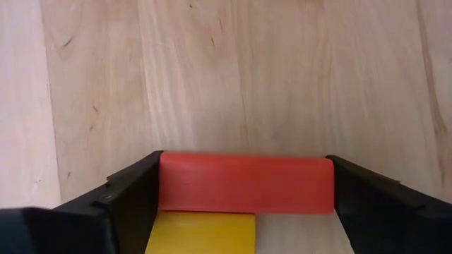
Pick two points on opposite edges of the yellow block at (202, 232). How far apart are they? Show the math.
Physical size ≈ 4.3 cm
Edge pixels: (150, 232), (255, 232)
Size in pixels = 255 − 150 = 105 px
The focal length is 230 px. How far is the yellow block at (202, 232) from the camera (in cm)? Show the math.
Depth = focal length × physical size ÷ size in pixels = 230 × 4.3 ÷ 105 = 9.4 cm
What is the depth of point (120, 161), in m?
0.108
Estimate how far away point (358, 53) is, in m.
0.112
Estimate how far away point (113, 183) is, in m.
0.076
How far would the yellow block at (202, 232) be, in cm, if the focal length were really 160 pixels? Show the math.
Depth = focal length × physical size ÷ size in pixels = 160 × 4.3 ÷ 105 = 6.6 cm
